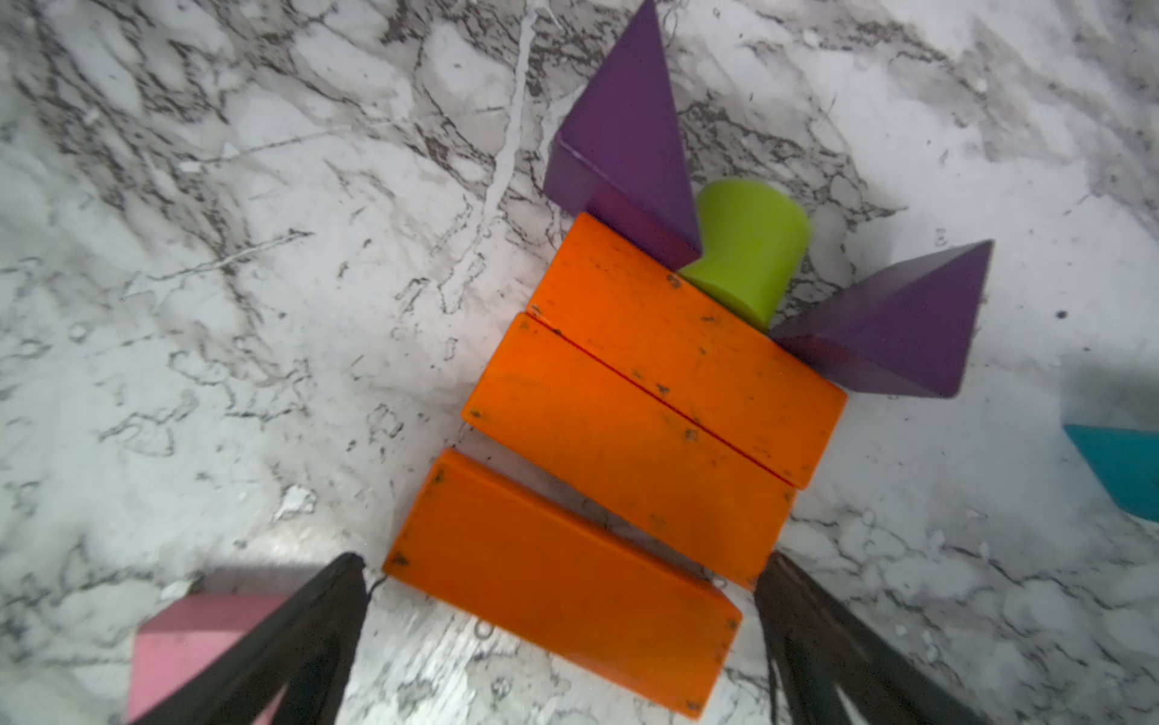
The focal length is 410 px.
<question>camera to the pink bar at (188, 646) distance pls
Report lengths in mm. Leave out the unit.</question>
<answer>89</answer>
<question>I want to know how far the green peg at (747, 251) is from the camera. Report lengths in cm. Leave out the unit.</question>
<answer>10.9</answer>
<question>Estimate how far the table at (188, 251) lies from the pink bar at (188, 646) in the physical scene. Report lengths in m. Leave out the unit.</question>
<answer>0.087</answer>
